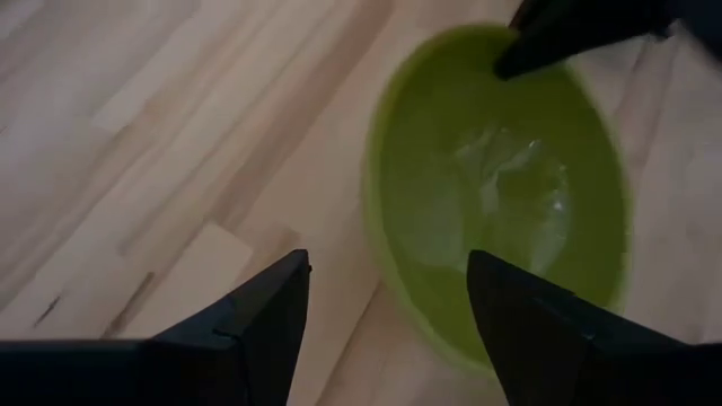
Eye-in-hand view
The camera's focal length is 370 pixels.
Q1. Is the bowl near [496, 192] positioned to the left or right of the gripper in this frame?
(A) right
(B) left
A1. (A) right

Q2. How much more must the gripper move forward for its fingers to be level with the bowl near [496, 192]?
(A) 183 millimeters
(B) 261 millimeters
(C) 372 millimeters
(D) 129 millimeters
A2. (D) 129 millimeters

